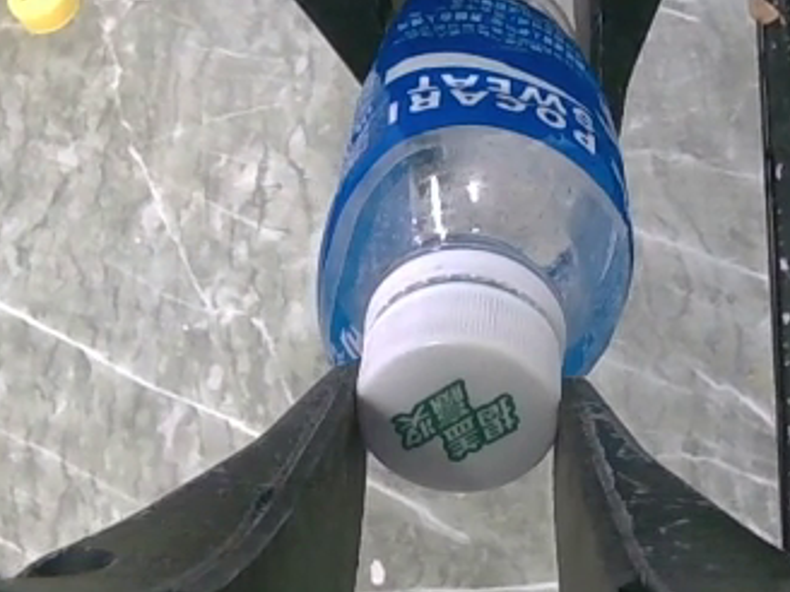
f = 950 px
The bottle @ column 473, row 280 sits, compared with the small yellow cap @ column 44, row 1, to the right in the photo.
In this picture, the white cap @ column 463, row 326 is positioned, with respect to the small yellow cap @ column 44, row 1, to the right.
the on-screen vertical direction for getting the bottle to the small yellow cap @ column 44, row 1 is up
the on-screen vertical direction for getting the white cap @ column 463, row 326 to the small yellow cap @ column 44, row 1 is up
the depth move for the small yellow cap @ column 44, row 1 to reach the white cap @ column 463, row 326, relative to the camera, is closer
